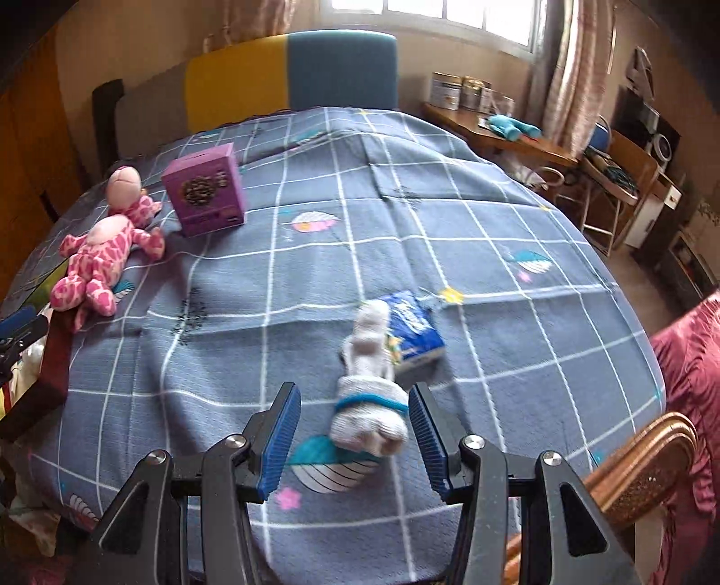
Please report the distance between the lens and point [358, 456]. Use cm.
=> Roughly 19.7 cm.
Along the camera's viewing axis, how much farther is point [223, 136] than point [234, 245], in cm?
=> Roughly 26.1 cm.
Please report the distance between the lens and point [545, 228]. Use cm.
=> Roughly 39.8 cm.
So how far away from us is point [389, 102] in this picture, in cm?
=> Roughly 74.9 cm.
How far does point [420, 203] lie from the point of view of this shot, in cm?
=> Roughly 41.5 cm.
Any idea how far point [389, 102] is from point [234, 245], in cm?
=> Roughly 80.5 cm.
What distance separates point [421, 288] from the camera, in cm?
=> Roughly 30.6 cm.
